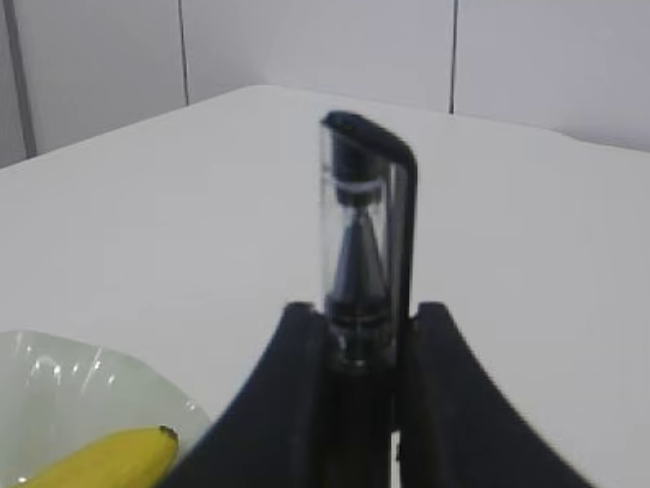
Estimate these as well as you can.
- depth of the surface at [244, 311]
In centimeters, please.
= 52.9
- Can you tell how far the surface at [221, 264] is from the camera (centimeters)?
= 59.1
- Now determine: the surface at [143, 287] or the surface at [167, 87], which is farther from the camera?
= surface at [167, 87]
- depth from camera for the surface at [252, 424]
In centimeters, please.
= 8.6
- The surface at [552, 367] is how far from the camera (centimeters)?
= 46.3
